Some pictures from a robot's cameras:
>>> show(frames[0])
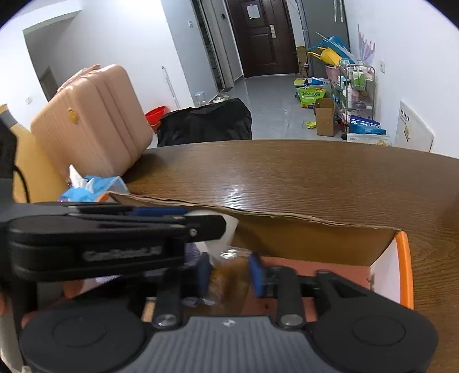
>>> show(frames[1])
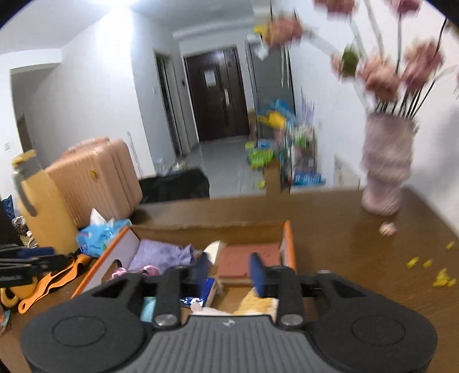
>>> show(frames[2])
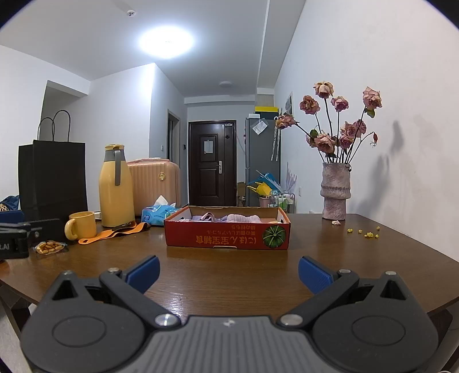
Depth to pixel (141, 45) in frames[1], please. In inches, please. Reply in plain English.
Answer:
Maybe 88.2 inches.
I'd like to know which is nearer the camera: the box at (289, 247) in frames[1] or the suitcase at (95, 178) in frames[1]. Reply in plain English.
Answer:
That's the box.
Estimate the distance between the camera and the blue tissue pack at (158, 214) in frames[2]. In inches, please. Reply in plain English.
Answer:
29.3 inches, roughly.
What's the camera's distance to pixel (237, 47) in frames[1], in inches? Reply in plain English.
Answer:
Maybe 140.1 inches.
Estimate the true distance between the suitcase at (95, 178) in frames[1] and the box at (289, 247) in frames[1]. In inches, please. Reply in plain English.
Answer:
roughly 19.3 inches
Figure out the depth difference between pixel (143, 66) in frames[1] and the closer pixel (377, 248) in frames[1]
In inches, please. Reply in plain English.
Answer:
The gap is 80.5 inches.
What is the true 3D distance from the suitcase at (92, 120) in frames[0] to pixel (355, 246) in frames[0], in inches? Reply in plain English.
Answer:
Straight line: 16.5 inches.
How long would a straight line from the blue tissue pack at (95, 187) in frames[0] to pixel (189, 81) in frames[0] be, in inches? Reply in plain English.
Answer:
Approximately 101.9 inches.
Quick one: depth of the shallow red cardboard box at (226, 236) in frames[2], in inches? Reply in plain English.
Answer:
It's roughly 21.0 inches from the lens.
